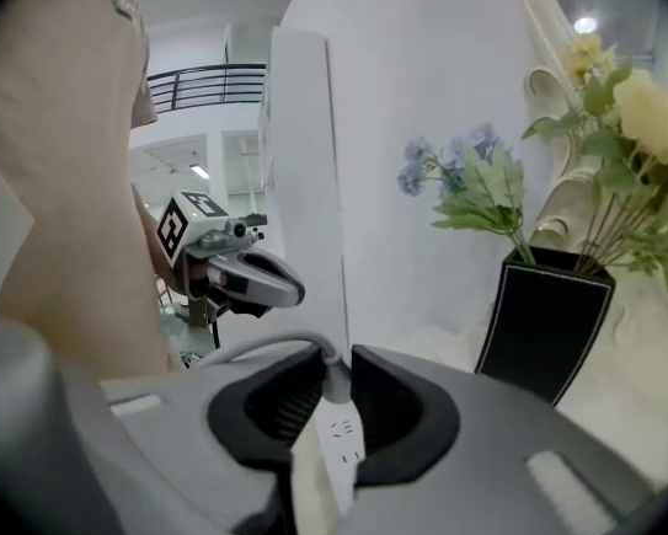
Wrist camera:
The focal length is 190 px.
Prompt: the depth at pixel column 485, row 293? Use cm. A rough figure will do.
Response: It's about 27 cm away.

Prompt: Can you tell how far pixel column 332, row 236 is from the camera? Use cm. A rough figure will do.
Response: Looks like 79 cm.

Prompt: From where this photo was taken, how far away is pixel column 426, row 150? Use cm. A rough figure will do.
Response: Looks like 20 cm.

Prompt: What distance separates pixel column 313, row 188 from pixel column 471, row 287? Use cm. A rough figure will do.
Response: roughly 64 cm

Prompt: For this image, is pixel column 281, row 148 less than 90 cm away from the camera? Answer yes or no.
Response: yes

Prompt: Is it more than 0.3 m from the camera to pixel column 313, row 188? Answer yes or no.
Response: yes

